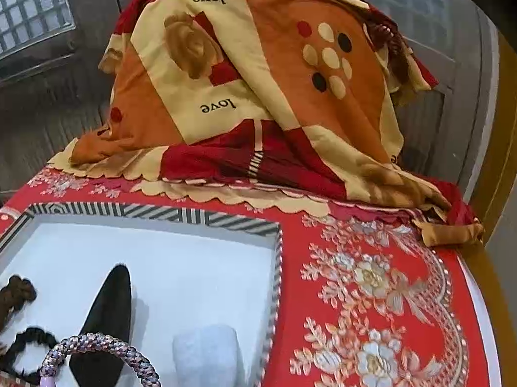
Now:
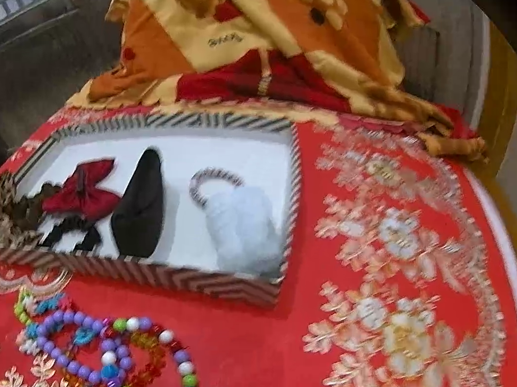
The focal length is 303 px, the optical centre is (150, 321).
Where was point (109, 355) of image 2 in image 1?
out of view
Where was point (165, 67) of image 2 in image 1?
[153, 133]
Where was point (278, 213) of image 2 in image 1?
[251, 345]
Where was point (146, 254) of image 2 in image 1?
out of view
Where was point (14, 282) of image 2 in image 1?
out of view
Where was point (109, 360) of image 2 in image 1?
out of view
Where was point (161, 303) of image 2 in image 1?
out of view
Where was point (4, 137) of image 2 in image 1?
out of view
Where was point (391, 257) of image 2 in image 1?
out of view
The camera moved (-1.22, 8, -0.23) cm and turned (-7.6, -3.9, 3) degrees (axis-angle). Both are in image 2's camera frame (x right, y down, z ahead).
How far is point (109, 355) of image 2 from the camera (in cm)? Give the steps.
Same point in image 1: out of view, so can't triangulate
Estimated depth ≈ 20.3 cm
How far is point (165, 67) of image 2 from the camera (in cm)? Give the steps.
Same point in image 1: (153, 133)
Lens distortion: too large to triangulate
Estimated depth ≈ 38.9 cm
